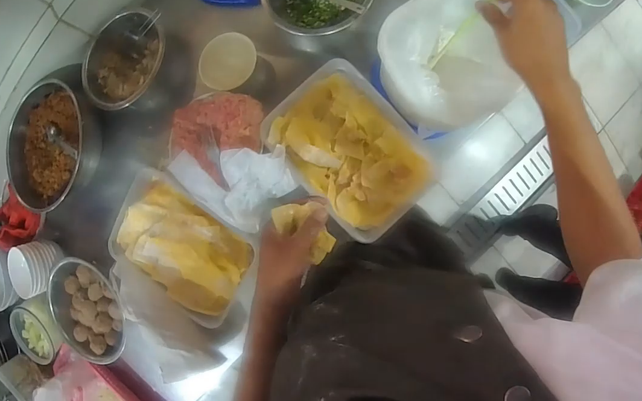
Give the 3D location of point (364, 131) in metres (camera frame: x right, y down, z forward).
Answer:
(0.062, -0.103, 0.544)

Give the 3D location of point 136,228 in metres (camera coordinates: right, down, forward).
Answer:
(-0.313, 0.040, 0.566)

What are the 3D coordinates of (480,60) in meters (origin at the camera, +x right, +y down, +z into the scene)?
(0.196, -0.185, 0.422)

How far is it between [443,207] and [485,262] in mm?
459

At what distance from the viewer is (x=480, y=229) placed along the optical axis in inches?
60.18

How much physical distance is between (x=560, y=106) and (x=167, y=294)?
1.994 feet

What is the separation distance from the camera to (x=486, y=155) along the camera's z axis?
4.896ft

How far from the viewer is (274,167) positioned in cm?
46.3

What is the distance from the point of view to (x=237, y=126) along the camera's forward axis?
0.509 metres

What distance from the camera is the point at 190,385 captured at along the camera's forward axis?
0.663 m

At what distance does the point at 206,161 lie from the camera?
545 millimetres

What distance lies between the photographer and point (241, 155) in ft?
1.612

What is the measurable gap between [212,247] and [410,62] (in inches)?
15.40

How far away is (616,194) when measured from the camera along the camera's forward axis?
0.291 meters

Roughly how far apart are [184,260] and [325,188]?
0.820 ft

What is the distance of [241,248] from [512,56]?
47.4cm

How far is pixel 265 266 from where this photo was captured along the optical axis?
1.370ft
